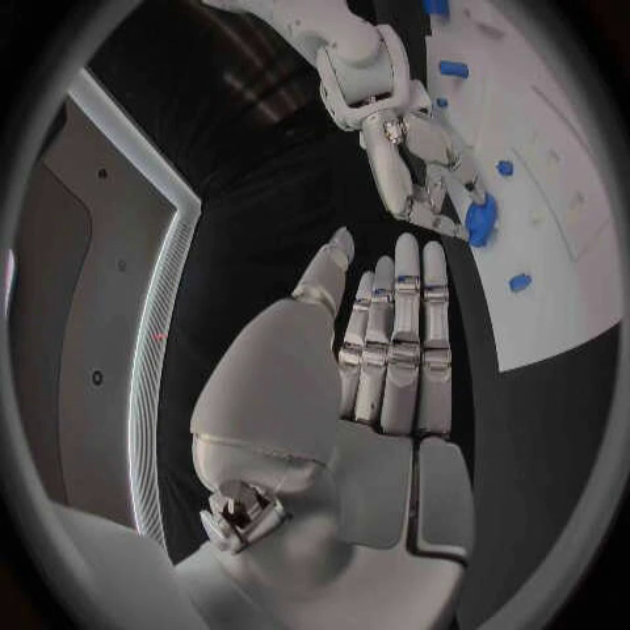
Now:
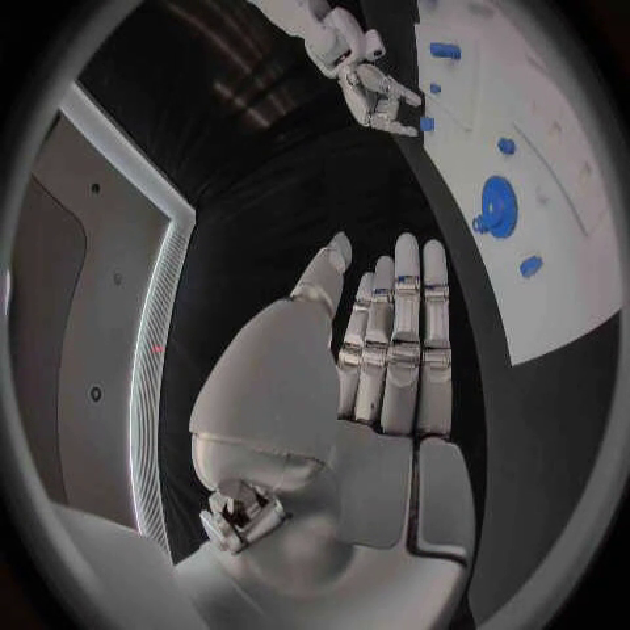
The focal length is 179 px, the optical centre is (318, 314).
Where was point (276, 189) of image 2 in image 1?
[282, 185]
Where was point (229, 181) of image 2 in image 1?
[235, 174]
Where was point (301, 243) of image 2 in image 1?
[305, 240]
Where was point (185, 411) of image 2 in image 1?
[185, 398]
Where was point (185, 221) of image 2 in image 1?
[191, 210]
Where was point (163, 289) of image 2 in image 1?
[167, 278]
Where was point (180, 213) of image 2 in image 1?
[186, 202]
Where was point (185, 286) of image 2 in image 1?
[189, 276]
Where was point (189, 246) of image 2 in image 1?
[194, 235]
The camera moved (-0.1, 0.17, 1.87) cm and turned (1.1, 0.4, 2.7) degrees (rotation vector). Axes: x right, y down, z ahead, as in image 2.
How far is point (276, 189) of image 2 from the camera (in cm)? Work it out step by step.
In image 1: (282, 185)
Lens distortion: too large to triangulate
Depth ≈ 101.0 cm
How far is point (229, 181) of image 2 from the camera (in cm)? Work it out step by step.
In image 1: (235, 174)
Lens distortion: too large to triangulate
Depth ≈ 128.7 cm
